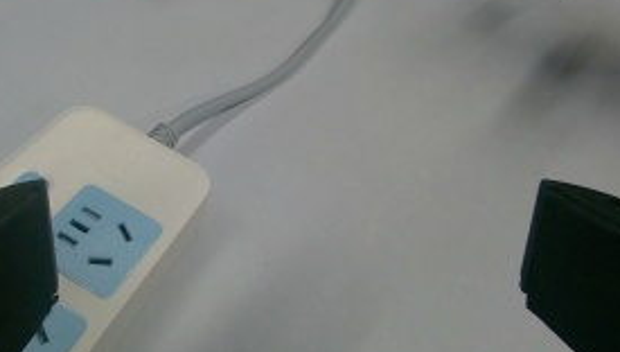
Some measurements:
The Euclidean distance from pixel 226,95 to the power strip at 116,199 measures 101 mm.
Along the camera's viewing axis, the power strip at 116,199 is 175 mm out.
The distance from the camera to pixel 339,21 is 338 mm.
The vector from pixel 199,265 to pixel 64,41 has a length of 153 mm.
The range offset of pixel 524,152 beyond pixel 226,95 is 56 mm.
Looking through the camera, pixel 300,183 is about 245 mm away.
